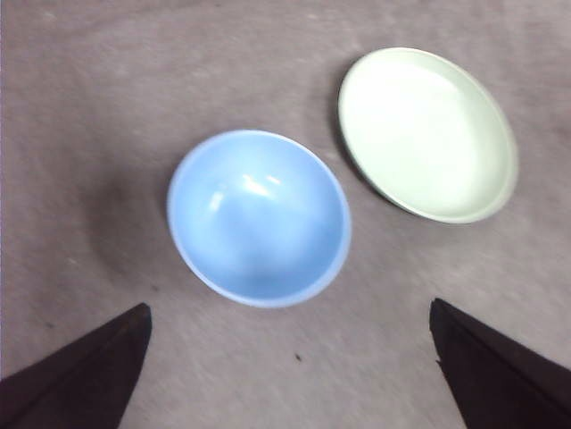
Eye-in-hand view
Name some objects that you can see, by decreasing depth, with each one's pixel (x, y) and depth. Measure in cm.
light green bowl: [422, 130]; 44.1 cm
blue bowl: [257, 216]; 34.8 cm

